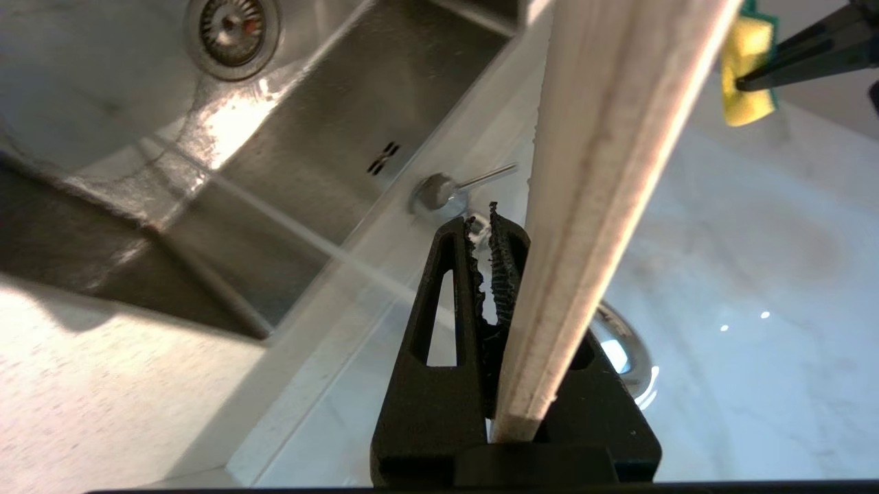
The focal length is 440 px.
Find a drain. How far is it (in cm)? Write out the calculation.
Position in the image: (233, 26)
Edge pixels: (187, 40), (277, 40)
Apparent size = 277 - 187 = 90 px
Real size ≈ 10.7 cm
Distance from the camera = focal length · real size / apparent size = 440 · 10.7 / 90 = 52.3 cm
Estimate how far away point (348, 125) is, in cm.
55.7
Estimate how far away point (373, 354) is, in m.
0.583
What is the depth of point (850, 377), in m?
0.528
